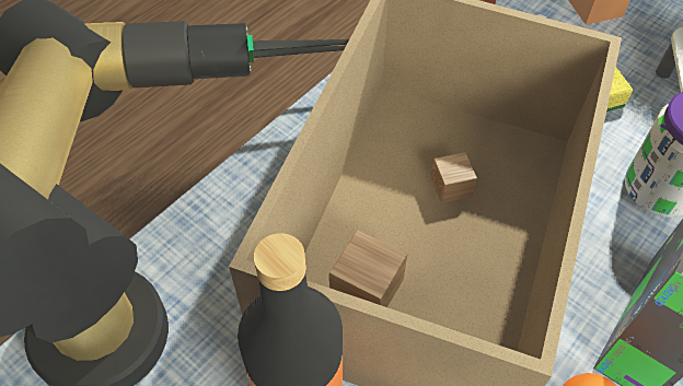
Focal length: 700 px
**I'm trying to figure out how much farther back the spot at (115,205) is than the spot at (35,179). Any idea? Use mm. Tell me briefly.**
Depth-wise, the spot at (115,205) exceeds the spot at (35,179) by 1070mm.

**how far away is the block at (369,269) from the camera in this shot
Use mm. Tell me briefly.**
The camera depth at the block at (369,269) is 686mm.

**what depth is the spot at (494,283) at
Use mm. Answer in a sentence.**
Looking through the camera, the spot at (494,283) is about 740mm away.

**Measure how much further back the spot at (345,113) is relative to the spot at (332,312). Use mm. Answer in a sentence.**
Seen from the camera, the spot at (345,113) lies further off than the spot at (332,312) by about 233mm.

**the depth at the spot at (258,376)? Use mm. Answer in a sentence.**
Along the camera's viewing axis, the spot at (258,376) is 503mm out.

